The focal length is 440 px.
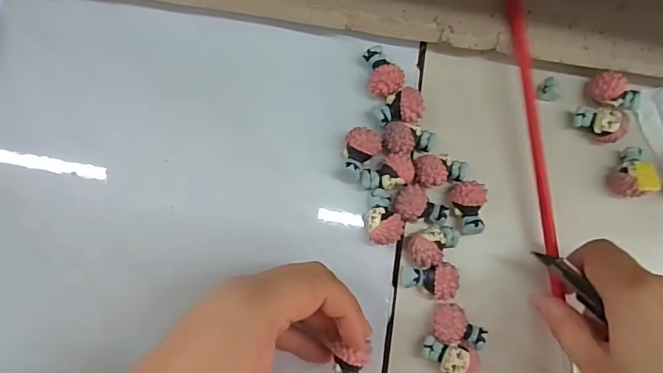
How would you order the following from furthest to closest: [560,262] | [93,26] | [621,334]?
[93,26] > [560,262] > [621,334]

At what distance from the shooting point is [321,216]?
0.829 feet

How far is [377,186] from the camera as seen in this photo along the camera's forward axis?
0.793 ft

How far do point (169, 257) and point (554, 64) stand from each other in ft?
0.812

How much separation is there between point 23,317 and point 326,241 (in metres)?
0.160

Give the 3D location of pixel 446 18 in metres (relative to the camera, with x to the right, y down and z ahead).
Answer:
(0.066, -0.096, 0.253)

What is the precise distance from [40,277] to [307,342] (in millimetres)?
142

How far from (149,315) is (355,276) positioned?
111 millimetres

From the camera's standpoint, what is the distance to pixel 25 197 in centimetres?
23.4

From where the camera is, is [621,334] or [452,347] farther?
[452,347]

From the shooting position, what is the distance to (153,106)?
0.250 metres

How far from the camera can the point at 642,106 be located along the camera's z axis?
0.270m

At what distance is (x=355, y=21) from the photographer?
0.252m

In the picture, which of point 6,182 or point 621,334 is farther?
point 6,182

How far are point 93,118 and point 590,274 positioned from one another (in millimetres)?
272

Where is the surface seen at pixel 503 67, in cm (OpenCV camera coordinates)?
(10.5, -7.3, 26.9)

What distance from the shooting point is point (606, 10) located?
0.862ft

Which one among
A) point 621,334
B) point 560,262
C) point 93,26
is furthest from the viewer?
point 93,26

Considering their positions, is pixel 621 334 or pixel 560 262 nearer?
pixel 621 334

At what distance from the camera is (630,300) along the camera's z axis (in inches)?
7.37

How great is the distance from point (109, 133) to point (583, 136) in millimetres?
277

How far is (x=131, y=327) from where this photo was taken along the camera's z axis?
0.742 feet

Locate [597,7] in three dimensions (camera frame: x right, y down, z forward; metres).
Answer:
(0.159, -0.107, 0.264)
